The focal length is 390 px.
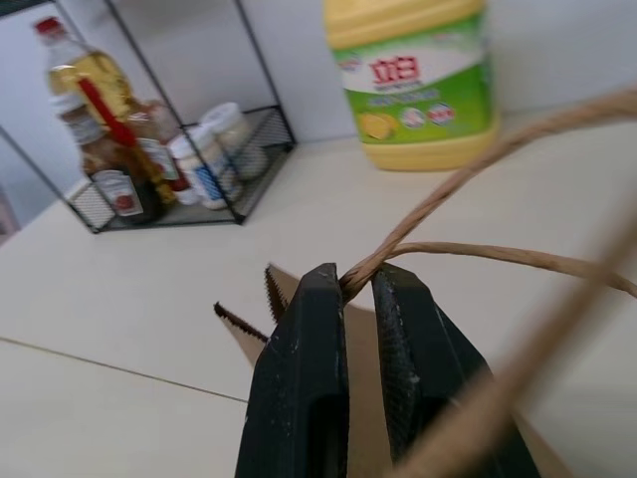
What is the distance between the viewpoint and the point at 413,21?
0.34 m

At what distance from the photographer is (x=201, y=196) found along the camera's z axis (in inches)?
20.68

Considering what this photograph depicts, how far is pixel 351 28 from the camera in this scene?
0.37 meters

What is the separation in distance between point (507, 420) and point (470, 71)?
357 millimetres

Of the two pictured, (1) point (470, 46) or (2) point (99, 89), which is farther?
(2) point (99, 89)

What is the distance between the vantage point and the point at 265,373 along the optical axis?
0.07 metres

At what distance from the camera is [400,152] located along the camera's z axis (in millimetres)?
432

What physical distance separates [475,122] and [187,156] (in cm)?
33.4

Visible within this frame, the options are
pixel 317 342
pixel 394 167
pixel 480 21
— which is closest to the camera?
pixel 317 342

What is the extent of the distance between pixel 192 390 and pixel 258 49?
435mm

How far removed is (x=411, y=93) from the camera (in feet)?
1.25

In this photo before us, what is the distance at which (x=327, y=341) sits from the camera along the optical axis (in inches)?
2.61

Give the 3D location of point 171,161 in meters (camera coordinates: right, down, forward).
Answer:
(-0.192, -0.104, 0.535)

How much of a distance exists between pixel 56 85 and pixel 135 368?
40.9cm

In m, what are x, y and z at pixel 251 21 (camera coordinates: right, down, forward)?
(-0.080, -0.282, 0.508)

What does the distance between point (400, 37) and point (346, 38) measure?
0.05 metres

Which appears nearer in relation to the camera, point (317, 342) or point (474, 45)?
point (317, 342)

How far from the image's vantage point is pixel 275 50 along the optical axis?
1.717 ft

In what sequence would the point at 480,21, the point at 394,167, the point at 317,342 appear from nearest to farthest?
the point at 317,342
the point at 480,21
the point at 394,167

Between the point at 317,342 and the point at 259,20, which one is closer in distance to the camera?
the point at 317,342

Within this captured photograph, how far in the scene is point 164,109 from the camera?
0.52 metres

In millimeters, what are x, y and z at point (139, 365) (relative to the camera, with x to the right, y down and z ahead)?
(-159, 118, 359)

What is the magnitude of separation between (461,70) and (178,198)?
412mm
